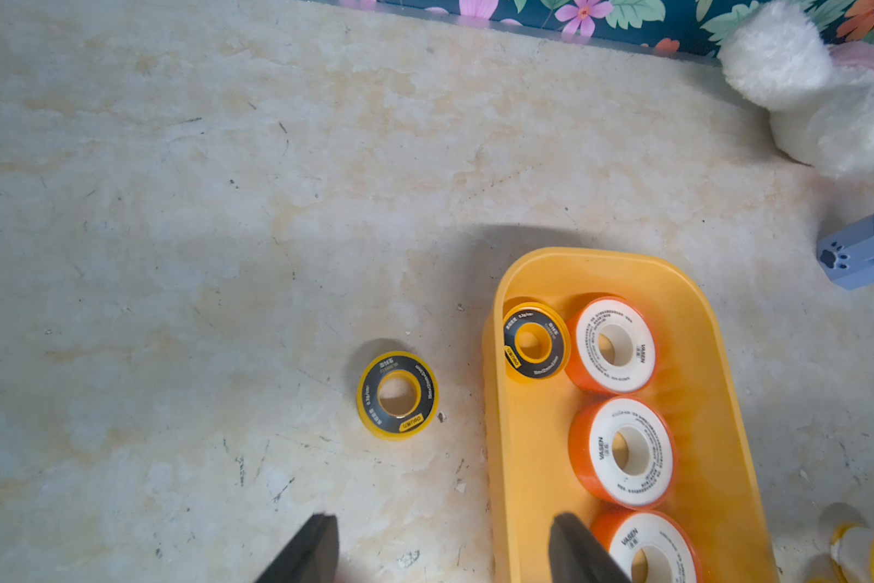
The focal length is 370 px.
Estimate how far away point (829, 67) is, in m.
0.348
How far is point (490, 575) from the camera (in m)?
0.239
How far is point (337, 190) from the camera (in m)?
0.294
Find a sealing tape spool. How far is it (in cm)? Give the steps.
Pixel: (636, 487)
Endpoints: (569, 433), (674, 467)
Apparent size = √((674 − 569)² + (467 − 433)²) = 110 px
Actual size ≈ 7.3 cm
Depth = focal length × actual size / apparent size = 370 × 7.3 / 110 = 24.6 cm
